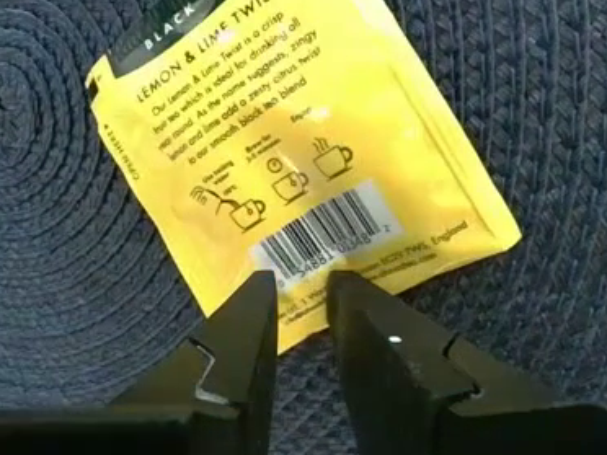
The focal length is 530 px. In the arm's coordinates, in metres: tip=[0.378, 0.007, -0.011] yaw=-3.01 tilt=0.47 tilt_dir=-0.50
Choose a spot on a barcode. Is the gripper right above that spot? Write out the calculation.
Barcode: pixel (310, 268)
Where the gripper would land: (317, 301)
Gap right in the image: about 0.000 m
Gap up in the image: about 0.008 m
Image right, in the arm's axes = (cos(yaw), sin(yaw)) = (cos(-3.01), sin(-3.01)) = (-0.991, -0.131)
Image up, in the arm's axes = (-sin(yaw), cos(yaw)) = (0.131, -0.991)
Move = gap right * image right + gap up * image up = 0.000 * (-0.991, -0.131) + 0.008 * (0.131, -0.991) = (0.001, -0.008) m
Target = tip + move = (0.378, 0.007) + (0.001, -0.008) = (0.379, -0.001) m
Distance to move = sqrt(0.001^2 + (-0.008)^2) = 0.008 m
Lined up (within 0.02 m)? 0.008 < 0.02, so yes
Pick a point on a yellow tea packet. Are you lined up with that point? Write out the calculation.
Yellow tea packet: pixel (284, 131)
Where the gripper would land: (317, 301)
Gap right in the image: about -0.004 m
Gap up in the image: about 0.034 m
Image right, in the arm's axes = (cos(yaw), sin(yaw)) = (cos(-3.01), sin(-3.01)) = (-0.991, -0.131)
Image up, in the arm's axes = (-sin(yaw), cos(yaw)) = (0.131, -0.991)
Move = gap right * image right + gap up * image up = -0.004 * (-0.991, -0.131) + 0.034 * (0.131, -0.991) = (0.008, -0.033) m
Target = tip + move = (0.378, 0.007) + (0.008, -0.033) = (0.386, -0.026) m
Distance to move = sqrt(0.008^2 + (-0.033)^2) = 0.034 m
Lined up (within 0.02 m)? 0.034 >= 0.02, so no
